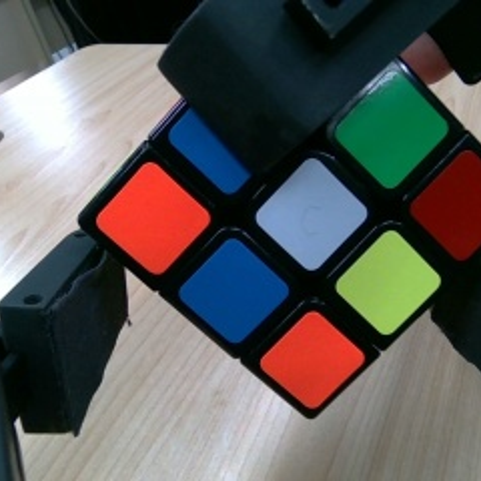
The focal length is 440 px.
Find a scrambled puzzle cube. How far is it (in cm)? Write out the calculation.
Location: (303, 255)
Opposite edges: (189, 319), (421, 87)
Size in pixels = √((421 − 189)² + (319 − 87)²) = 328 px
Real size ≈ 5.4 cm
Distance from the camera = focal length × real size ÷ size in pixels = 440 × 5.4 ÷ 328 = 7.2 cm
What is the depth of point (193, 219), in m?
0.073
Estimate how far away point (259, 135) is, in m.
0.062
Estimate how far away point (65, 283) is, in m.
0.074
